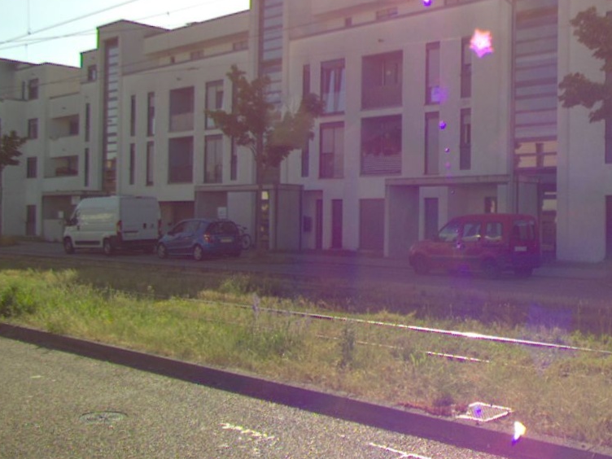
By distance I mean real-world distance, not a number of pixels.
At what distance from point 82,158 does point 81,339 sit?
47.6 m

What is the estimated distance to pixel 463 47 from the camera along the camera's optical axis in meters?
31.5

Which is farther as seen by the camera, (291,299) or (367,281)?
(367,281)

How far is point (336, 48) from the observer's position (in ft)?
121

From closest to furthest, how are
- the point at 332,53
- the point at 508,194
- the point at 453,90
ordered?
1. the point at 508,194
2. the point at 453,90
3. the point at 332,53

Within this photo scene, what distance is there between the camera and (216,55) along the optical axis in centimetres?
4828

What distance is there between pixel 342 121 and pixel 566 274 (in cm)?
1660

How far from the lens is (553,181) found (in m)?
32.0

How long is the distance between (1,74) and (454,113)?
4482 centimetres

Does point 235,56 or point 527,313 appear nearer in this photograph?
point 527,313

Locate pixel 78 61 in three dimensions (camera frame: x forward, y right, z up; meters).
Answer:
(58.31, -15.13, 11.16)

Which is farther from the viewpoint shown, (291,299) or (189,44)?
(189,44)

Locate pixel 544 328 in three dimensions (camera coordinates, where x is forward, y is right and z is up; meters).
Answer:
(10.90, 3.29, -1.34)

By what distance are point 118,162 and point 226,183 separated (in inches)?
428

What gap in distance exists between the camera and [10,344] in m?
9.86

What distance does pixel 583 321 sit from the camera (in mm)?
11621

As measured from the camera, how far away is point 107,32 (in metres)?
52.7

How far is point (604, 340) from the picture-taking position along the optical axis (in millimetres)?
9572

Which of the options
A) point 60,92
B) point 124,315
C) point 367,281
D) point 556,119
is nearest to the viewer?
point 124,315

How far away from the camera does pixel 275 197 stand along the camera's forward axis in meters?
35.4

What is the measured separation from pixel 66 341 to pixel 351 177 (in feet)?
90.2

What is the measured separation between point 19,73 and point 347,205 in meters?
39.6

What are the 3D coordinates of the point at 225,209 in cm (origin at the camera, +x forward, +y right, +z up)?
(4065, -376, 98)
